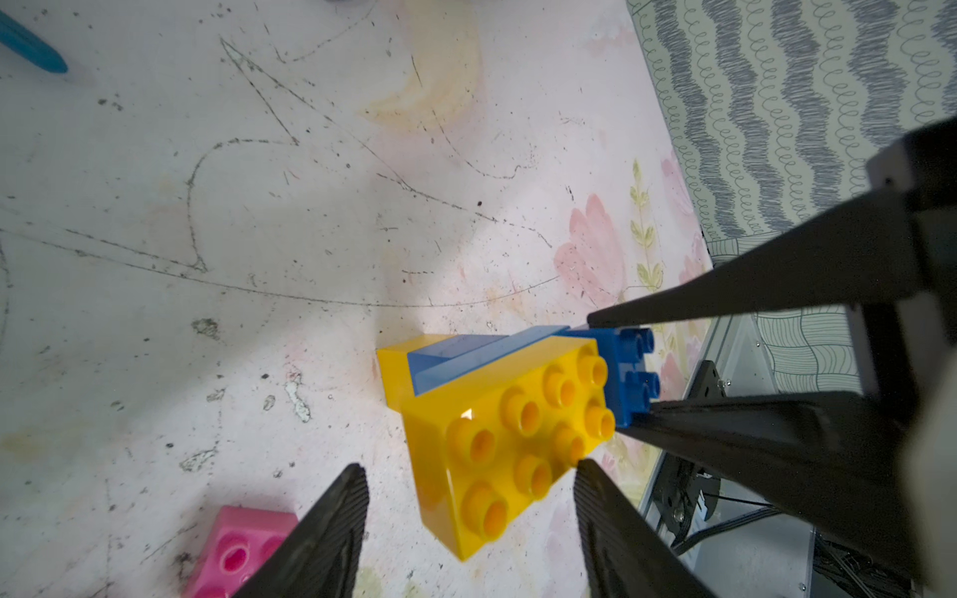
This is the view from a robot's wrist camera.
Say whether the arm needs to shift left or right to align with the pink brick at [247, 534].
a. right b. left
b. left
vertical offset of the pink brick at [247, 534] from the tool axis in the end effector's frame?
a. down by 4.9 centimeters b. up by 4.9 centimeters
a. down by 4.9 centimeters
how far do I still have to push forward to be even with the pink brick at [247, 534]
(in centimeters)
1.4 centimeters.
